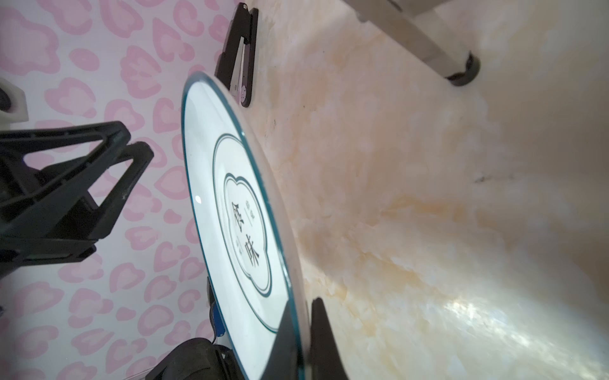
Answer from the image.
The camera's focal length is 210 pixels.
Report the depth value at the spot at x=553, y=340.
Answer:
Roughly 10.1 centimeters.
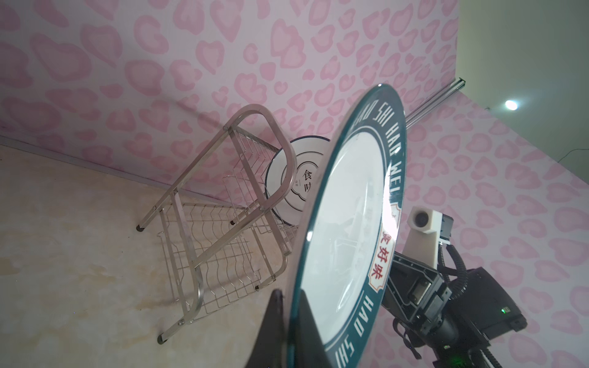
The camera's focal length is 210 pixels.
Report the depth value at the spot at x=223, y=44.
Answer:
Roughly 44.0 centimeters.
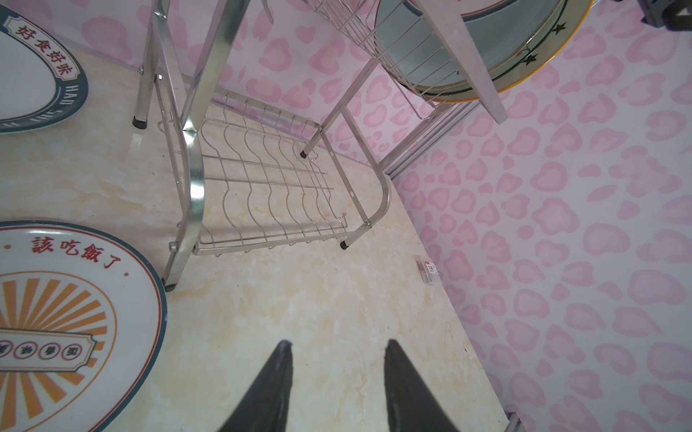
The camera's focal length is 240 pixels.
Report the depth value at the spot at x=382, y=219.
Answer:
Roughly 67.4 centimeters.
